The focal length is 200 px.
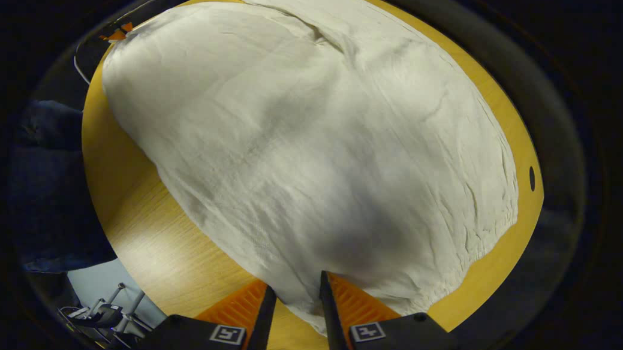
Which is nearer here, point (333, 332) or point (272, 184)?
point (333, 332)

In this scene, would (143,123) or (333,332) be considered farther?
(143,123)

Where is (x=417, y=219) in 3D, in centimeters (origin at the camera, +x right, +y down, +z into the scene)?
(8.5, 3.7, 13.2)

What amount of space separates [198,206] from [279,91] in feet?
0.366

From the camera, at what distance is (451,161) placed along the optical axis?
14.5 centimetres

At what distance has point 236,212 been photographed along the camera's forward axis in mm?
117

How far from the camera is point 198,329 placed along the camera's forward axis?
0.149 feet

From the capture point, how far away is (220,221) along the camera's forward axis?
0.116 m

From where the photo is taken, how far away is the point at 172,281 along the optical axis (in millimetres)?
109

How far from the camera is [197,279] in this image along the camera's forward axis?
112 mm

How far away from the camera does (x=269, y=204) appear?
0.119 m

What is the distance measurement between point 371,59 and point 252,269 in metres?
0.229

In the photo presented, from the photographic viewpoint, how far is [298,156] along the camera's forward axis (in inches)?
4.92

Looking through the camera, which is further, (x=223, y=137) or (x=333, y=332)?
(x=223, y=137)

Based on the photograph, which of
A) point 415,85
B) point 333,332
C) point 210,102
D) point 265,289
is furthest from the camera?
point 415,85

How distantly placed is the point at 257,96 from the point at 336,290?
6.34 inches

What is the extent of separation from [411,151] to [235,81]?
15.3cm

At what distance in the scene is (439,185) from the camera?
139 mm

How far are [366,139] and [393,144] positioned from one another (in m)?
0.024

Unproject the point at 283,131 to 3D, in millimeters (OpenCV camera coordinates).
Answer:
(-19, -34, 127)

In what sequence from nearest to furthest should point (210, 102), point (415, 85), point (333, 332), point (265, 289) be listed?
point (333, 332)
point (265, 289)
point (210, 102)
point (415, 85)

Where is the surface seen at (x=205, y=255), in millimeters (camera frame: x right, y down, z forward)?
(-77, 66, 115)

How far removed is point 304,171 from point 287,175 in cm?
1.1
